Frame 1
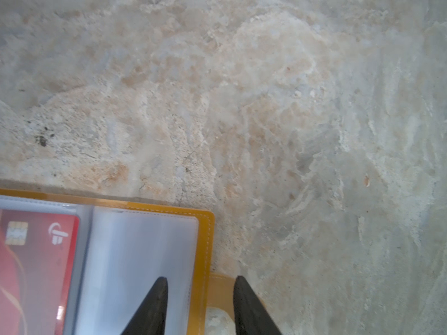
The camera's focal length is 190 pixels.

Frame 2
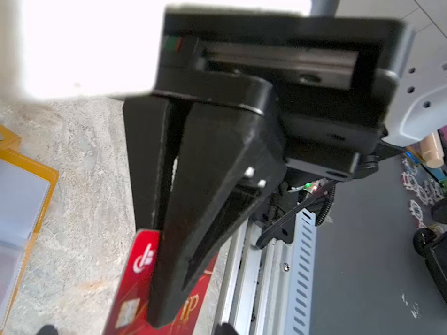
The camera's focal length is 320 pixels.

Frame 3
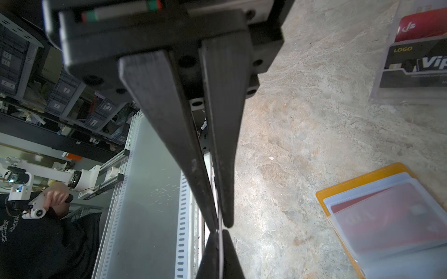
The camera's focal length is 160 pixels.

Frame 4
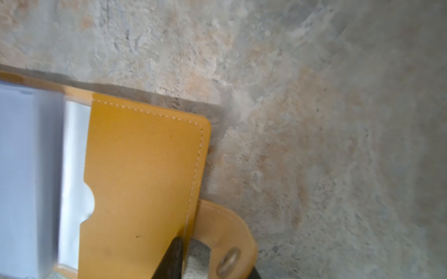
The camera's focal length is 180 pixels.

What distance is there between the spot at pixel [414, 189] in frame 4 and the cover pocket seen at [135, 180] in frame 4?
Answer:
5.1 inches
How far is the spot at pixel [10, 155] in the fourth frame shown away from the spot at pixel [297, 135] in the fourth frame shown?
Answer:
5.4 inches
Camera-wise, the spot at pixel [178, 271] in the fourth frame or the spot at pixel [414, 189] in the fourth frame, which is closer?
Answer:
The spot at pixel [178, 271] in the fourth frame
